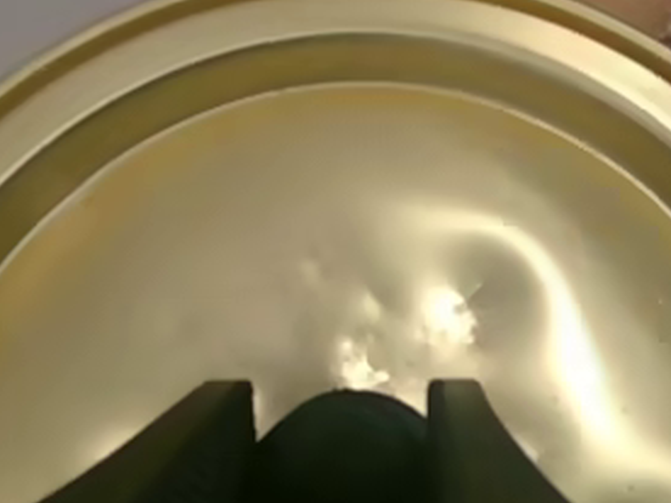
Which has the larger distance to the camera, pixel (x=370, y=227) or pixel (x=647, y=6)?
Pixel (x=647, y=6).

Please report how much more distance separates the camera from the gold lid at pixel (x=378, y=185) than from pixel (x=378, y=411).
25 millimetres.

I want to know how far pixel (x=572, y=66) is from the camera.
140 millimetres.

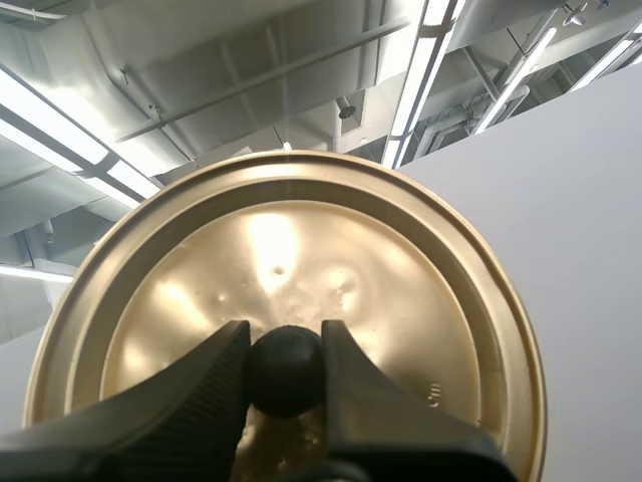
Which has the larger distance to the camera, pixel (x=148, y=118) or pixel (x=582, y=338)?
Pixel (x=148, y=118).

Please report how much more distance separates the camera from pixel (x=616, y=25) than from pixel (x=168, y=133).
426 millimetres.

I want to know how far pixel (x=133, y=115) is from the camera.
1752 millimetres.

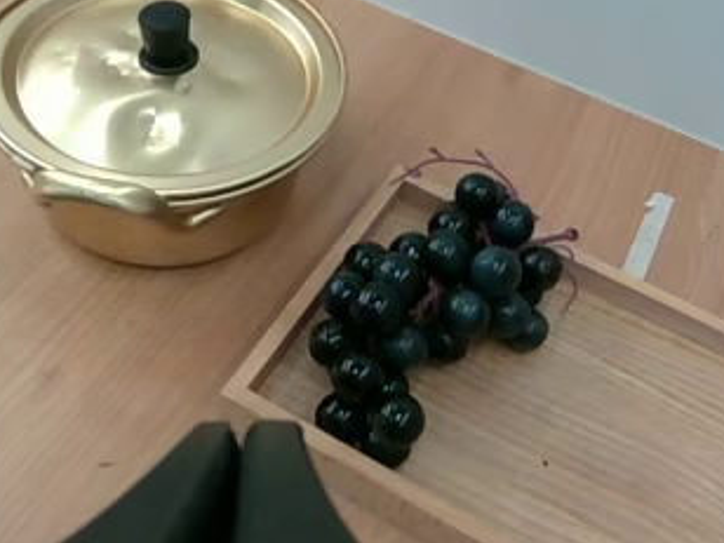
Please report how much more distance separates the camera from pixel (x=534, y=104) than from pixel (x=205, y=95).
142 millimetres.

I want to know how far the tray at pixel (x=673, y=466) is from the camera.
394 millimetres.

